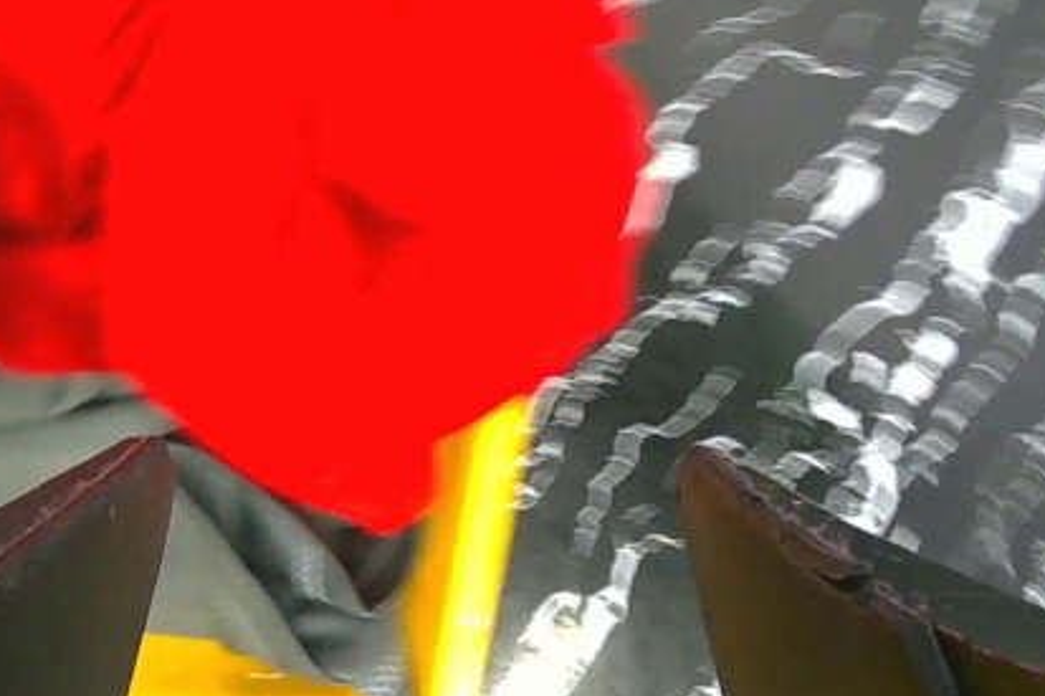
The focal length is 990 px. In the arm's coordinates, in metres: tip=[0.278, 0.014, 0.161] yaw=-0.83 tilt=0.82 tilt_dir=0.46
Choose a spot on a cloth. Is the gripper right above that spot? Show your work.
Cloth: pixel (132, 39)
Where the gripper would land: (319, 397)
Offset right in the picture ≈ -0.042 m
Offset up in the picture ≈ 0.080 m
Picture right, in the arm's axes = (cos(yaw), sin(yaw)) = (cos(-0.83), sin(-0.83)) = (0.675, -0.738)
Picture up, in the arm's axes = (-sin(yaw), cos(yaw)) = (0.738, 0.675)
Move = offset right * picture right + offset up * picture up = -0.042 * (0.675, -0.738) + 0.080 * (0.738, 0.675) = (0.031, 0.085) m
Target = tip + move = (0.278, 0.014) + (0.031, 0.085) = (0.309, 0.099) m
Distance to move = sqrt(0.031^2 + 0.085^2) = 0.090 m
Lined up (within 0.02 m)? 0.090 >= 0.02, so no
